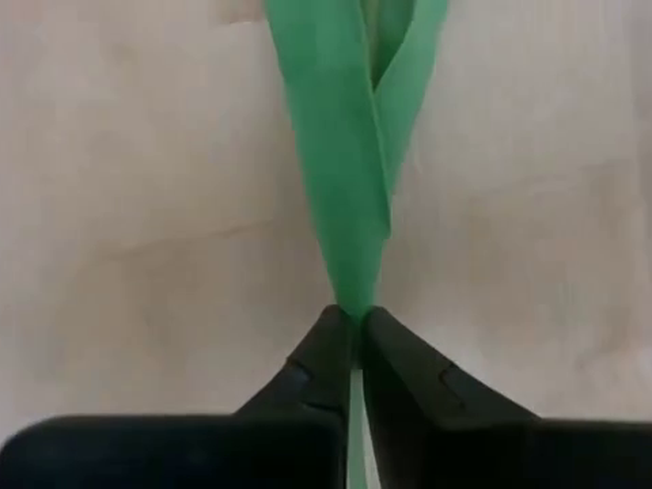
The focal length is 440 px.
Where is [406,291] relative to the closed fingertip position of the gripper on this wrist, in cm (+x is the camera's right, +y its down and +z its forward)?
(1.3, -0.6, 0.9)

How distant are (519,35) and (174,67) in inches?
3.37

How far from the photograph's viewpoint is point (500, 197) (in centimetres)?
11.5

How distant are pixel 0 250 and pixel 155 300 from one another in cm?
4.2

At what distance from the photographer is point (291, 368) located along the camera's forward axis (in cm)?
7.1

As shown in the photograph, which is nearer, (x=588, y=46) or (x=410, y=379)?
(x=410, y=379)

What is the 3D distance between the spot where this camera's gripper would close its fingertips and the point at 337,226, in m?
0.025

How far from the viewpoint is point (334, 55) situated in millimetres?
104

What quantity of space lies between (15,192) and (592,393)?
0.166 meters

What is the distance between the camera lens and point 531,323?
0.122 meters

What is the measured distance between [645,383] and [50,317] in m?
0.167

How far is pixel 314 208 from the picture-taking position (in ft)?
0.368

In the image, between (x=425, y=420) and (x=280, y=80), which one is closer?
(x=425, y=420)

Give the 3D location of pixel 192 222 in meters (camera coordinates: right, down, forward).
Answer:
(-0.035, -0.006, 0.113)

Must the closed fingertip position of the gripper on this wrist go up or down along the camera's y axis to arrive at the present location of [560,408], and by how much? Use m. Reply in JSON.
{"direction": "down", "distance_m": 0.028}

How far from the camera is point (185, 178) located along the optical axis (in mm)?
111

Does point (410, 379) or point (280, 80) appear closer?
point (410, 379)

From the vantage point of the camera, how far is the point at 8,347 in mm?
116

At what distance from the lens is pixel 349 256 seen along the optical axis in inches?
4.48

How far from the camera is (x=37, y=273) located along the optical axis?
113mm

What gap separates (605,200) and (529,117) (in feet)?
0.101

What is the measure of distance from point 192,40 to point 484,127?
0.076 m

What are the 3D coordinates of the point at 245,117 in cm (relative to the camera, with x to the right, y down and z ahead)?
(-2.0, -3.2, 10.9)

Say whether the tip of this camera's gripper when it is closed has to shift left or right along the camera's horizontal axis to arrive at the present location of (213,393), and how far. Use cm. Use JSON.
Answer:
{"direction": "left", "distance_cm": 4.0}

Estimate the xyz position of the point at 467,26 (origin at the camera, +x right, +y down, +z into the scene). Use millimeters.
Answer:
(35, -54, 108)
